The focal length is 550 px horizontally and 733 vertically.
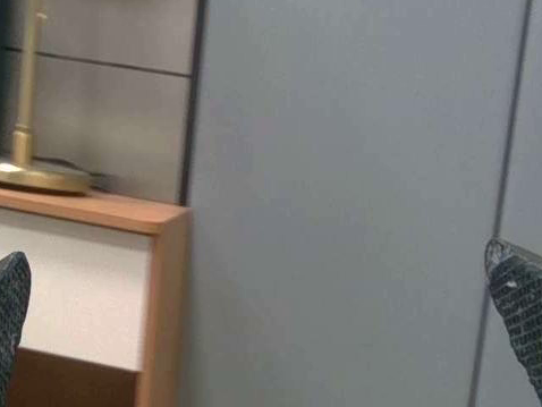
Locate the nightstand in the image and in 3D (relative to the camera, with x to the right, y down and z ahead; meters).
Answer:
(62, 345), at (-0.277, 0.141, 0.706)

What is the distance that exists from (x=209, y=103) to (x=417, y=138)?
349 mm

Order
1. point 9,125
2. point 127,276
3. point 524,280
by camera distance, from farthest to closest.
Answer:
point 9,125 > point 127,276 > point 524,280

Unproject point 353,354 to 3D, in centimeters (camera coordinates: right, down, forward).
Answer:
(14.2, 20.0, 98.3)

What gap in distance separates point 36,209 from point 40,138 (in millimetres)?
354

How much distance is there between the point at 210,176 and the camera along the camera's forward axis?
97.4 centimetres

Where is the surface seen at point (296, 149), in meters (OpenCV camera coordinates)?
(0.041, -0.068, 0.958)

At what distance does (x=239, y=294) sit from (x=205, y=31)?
13.70 inches

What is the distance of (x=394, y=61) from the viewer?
0.933 metres

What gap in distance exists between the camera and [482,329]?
95.9 centimetres

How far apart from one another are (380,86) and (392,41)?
0.184ft

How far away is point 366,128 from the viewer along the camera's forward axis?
0.946 meters

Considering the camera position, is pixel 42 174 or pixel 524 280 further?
pixel 42 174

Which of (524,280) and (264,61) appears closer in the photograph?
(524,280)

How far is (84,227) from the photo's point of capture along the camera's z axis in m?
0.690

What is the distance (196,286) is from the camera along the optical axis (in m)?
0.995

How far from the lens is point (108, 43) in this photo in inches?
38.28

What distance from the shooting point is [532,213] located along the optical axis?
934 millimetres
